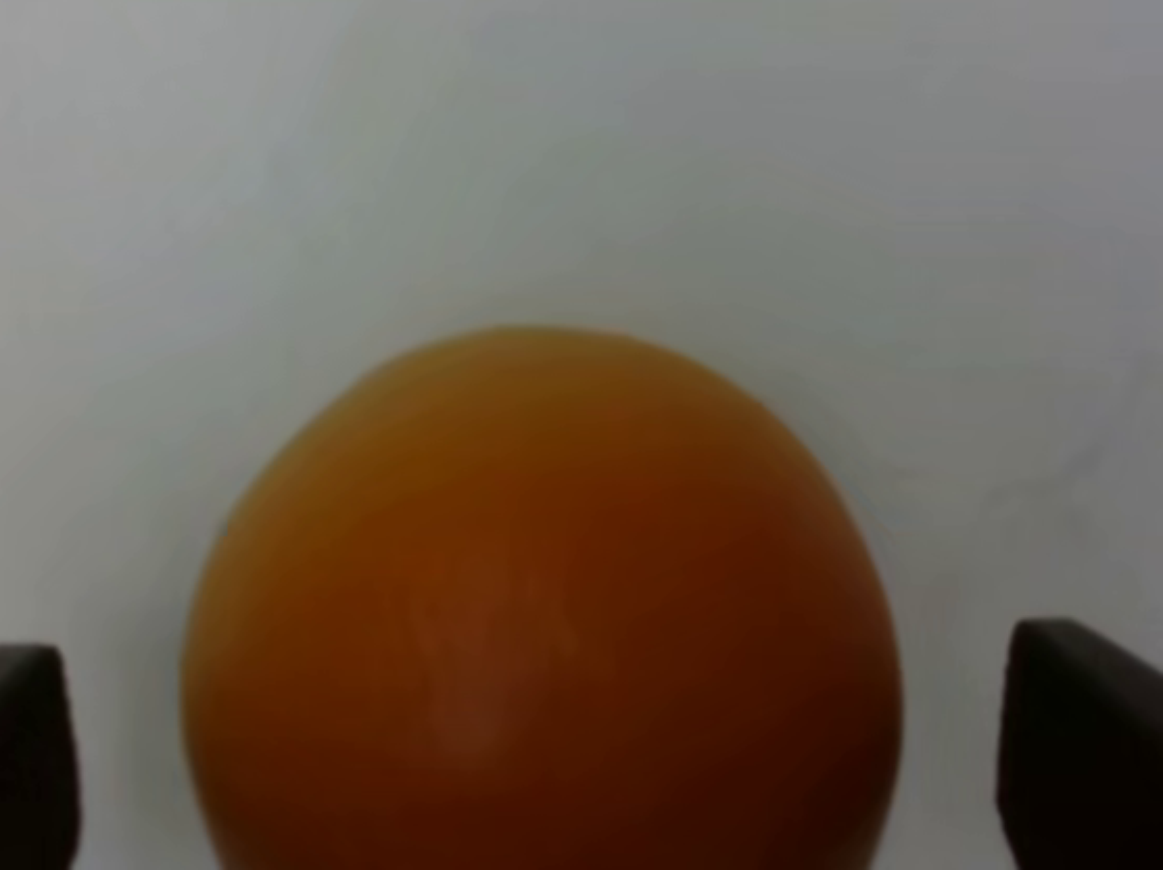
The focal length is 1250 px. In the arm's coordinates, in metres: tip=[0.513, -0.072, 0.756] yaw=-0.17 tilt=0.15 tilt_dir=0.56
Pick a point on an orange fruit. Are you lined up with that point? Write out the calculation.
Orange fruit: at (527, 578)
Spot straight below the gripper: (542, 700)
Error right in the picture ~ -0.004 m
Error up in the picture ~ 0.022 m
Picture right, in the arm's axes = (cos(yaw), sin(yaw)) = (cos(-0.17), sin(-0.17)) = (0.986, -0.169)
Picture up, in the arm's axes = (-sin(yaw), cos(yaw)) = (0.169, 0.986)
Move = error right * picture right + error up * picture up = -0.004 * (0.986, -0.169) + 0.022 * (0.169, 0.986) = (0.000, 0.022) m
New position = tip + move = (0.513, -0.072) + (0.000, 0.022) = (0.513, -0.050) m
Distance to move = sqrt(0.000**2 + 0.022**2) = 0.022 m
Lined up (within 0.02 m)? 0.022 >= 0.02, so no
